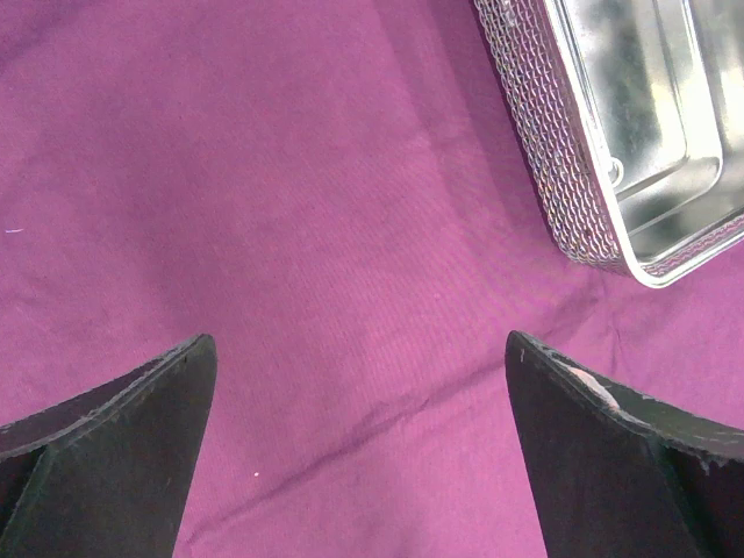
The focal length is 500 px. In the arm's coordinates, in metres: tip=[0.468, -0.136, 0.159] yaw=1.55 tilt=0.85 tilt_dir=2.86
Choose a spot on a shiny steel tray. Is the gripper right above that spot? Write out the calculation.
Shiny steel tray: at (684, 130)
Going straight down, the gripper lands at: (290, 296)
Error right in the image: about 0.278 m
Error up in the image: about 0.107 m
Image right, in the arm's axes = (cos(yaw), sin(yaw)) = (cos(1.55), sin(1.55)) = (0.021, 1.000)
Image up, in the arm's axes = (-sin(yaw), cos(yaw)) = (-1.000, 0.021)
Move = error right * image right + error up * image up = 0.278 * (0.021, 1.000) + 0.107 * (-1.000, 0.021) = (-0.101, 0.280) m
Target = tip + move = (0.468, -0.136) + (-0.101, 0.280) = (0.367, 0.144) m
Distance to move = sqrt((-0.101)^2 + 0.280^2) = 0.298 m
Lined up (within 0.02 m)? 0.298 >= 0.02, so no
